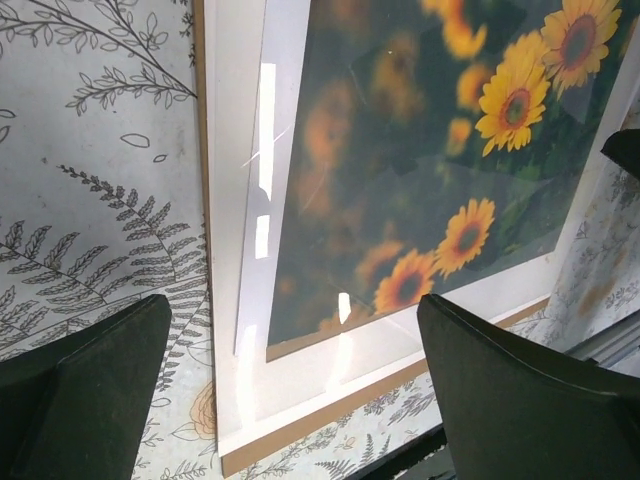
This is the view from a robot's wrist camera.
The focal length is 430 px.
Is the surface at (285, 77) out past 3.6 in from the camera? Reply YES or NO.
YES
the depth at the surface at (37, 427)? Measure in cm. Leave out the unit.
7.2
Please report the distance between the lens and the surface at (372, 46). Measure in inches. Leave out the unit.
6.5
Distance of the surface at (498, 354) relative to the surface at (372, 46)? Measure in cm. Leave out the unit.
12.4
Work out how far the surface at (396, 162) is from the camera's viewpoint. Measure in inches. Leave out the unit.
7.8
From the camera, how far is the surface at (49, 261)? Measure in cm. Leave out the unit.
12.8
